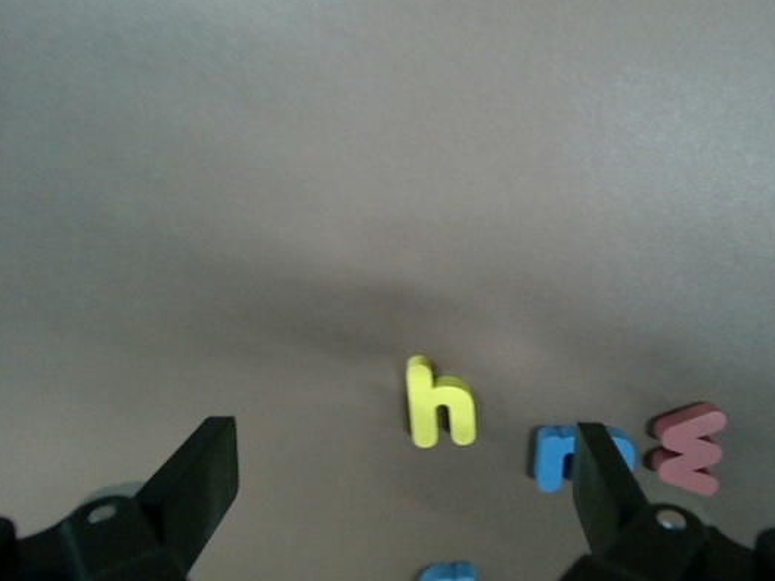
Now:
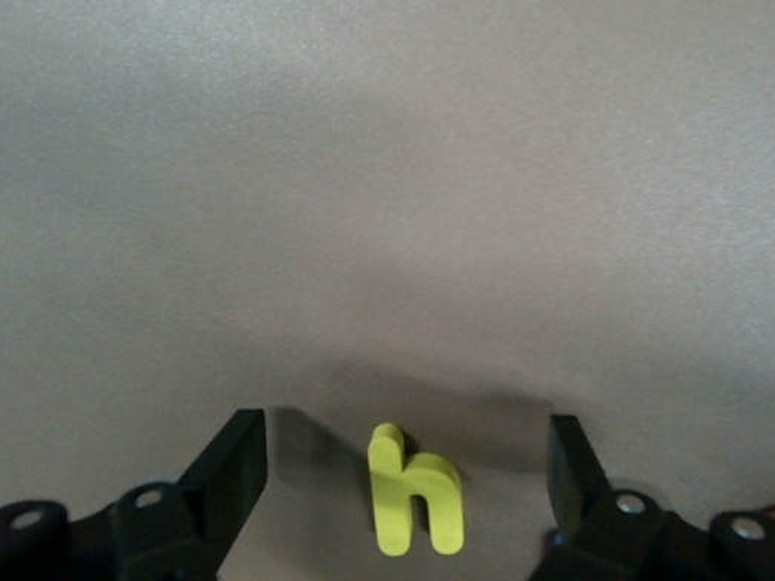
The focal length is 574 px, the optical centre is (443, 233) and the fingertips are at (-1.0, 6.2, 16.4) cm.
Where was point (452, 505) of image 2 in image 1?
[468, 411]
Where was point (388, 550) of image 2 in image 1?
[421, 444]
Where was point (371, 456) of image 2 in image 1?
[408, 379]
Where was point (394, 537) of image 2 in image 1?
[425, 435]
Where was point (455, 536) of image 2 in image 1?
[469, 432]
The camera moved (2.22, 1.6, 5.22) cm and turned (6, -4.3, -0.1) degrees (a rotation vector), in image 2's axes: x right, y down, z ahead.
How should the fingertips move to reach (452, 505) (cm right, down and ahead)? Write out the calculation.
Match in image 1: (468, 411)
Lens distortion: small
Without the rotation = (468, 411) rotated by (-6, 4.3, 0.1) degrees = (513, 481)
Shift in x = 513 − 452 = 61 px
Pixels from centre = 513 − 443 = 70 px
Depth = (focal length × move right − pixels from centre × move ahead) ÷ shift = (574 × 2.22 − 70 × 5.22) ÷ 61 = (1274.28 − 365.4) ÷ 61 = 908.88 ÷ 61 = 14.9 cm
Right of the camera = (x − centre x) × depth ÷ focal length = (452 − 443) × 14.9 ÷ 574 = 0.2 cm
Down from the camera = (y − centre y) × depth ÷ focal length = (505 − 233) × 14.9 ÷ 574 = 7.1 cm
Offset = (right, down, depth) − fingertips = (0.2, 7.1, 14.9) − (-1.0, 6.2, 16.4) = (1.2, 0.9, -1.5) cm
Is that point where the fingertips would close? yes
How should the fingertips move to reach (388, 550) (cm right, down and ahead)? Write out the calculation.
Match in image 1: (421, 444)
Lens distortion: small
Without the rotation = (421, 444) rotated by (-6, 4.3, 0.1) degrees = (464, 515)
Shift in x = 464 − 388 = 76 px
Pixels from centre = 464 − 443 = 21 px
Depth = (focal length × move right − pixels from centre × move ahead) ÷ shift = (574 × 2.22 − 21 × 5.22) ÷ 76 = (1274.28 − 109.62) ÷ 76 = 1164.66 ÷ 76 = 15.3 cm
Right of the camera ≈ -1.5 cm
Down from the camera ≈ 8.6 cm
Offset = (right, down, depth) − fingertips = (-1.5, 8.6, 15.3) − (-1.0, 6.2, 16.4) = (-0.5, 2.4, -1.1) cm
Is that point where the fingertips would close? no
